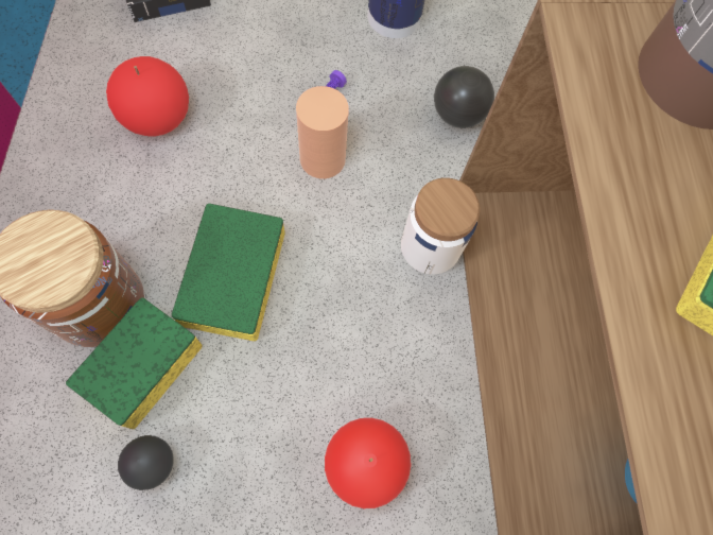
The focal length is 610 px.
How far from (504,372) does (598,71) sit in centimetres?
29.3

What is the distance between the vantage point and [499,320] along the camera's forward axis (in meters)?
0.577

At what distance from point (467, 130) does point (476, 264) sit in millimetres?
157

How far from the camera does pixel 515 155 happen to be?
555mm

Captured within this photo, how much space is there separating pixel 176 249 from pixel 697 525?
476mm

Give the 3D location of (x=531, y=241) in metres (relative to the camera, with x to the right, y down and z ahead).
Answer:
(0.176, -0.026, 0.607)

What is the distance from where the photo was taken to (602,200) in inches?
13.03

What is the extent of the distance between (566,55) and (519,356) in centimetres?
29.3

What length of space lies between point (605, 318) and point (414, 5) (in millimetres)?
465

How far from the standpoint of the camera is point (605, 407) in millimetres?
553

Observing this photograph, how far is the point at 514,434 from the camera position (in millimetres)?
541

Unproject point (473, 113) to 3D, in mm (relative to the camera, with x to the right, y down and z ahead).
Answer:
(119, -155, 610)

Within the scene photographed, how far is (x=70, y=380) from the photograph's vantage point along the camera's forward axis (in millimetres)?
505

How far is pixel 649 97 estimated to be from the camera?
14.04 inches

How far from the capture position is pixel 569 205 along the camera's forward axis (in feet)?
2.046

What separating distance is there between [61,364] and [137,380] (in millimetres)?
92

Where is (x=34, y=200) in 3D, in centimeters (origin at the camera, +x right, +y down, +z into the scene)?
(-31.1, -6.5, 60.2)

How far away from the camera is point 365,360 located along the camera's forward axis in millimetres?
563
